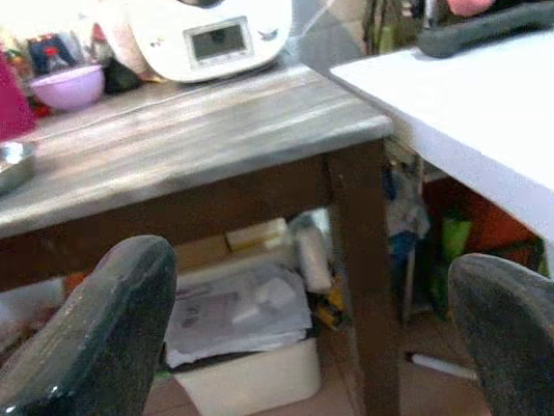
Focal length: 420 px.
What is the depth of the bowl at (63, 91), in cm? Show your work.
True size ≈ 12.2 cm
Endpoints: (40, 98), (103, 80)
Apparent size = sqrt((103 - 40)^2 + (98 - 80)^2) = 66 px
Distance = focal length * true size / apparent size = 420 * 12.2 / 66 = 77.6 cm
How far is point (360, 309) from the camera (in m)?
0.576
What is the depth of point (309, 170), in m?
0.444
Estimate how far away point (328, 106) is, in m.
0.495
